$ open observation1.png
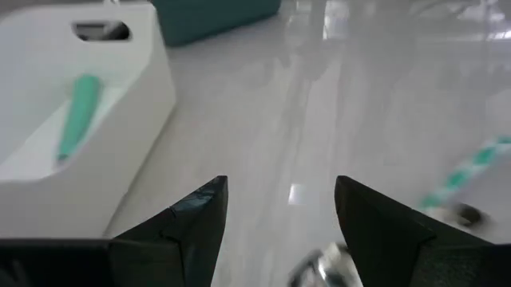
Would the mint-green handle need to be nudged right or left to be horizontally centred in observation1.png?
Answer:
right
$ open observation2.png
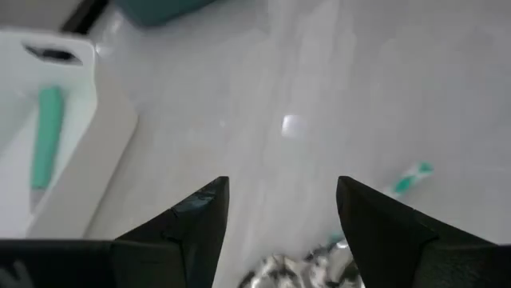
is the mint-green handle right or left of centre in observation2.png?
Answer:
left
